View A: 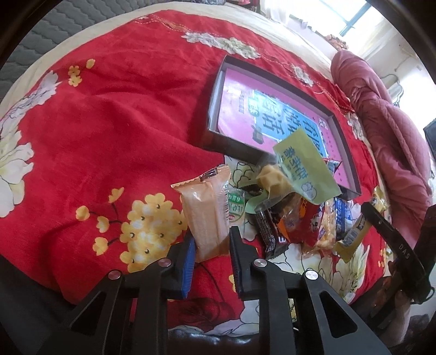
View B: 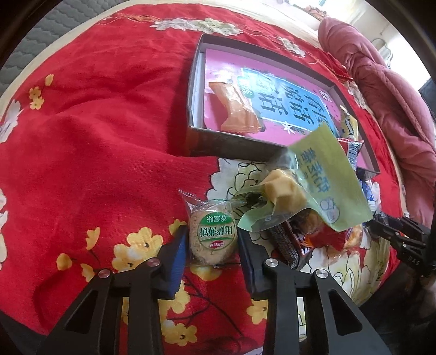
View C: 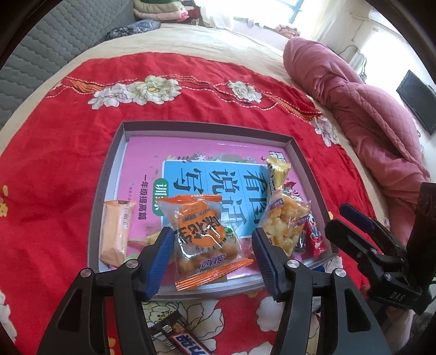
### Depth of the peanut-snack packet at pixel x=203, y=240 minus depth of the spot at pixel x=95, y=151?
-6.5 centimetres.

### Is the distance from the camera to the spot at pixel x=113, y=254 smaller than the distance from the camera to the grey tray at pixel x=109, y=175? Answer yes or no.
Yes.

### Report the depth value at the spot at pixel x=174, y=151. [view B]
13.6 centimetres.

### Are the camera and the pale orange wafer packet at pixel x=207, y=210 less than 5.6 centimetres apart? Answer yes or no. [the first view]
No.

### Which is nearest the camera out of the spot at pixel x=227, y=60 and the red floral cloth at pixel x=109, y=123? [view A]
The red floral cloth at pixel x=109, y=123.

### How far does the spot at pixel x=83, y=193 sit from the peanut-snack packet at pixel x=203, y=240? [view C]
16.4 centimetres.

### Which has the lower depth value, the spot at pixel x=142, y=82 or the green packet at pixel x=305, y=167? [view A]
The green packet at pixel x=305, y=167.

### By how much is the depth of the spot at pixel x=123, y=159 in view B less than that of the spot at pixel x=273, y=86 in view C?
31.1 centimetres.

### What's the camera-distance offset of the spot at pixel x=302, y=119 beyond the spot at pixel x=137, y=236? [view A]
17.1 centimetres.

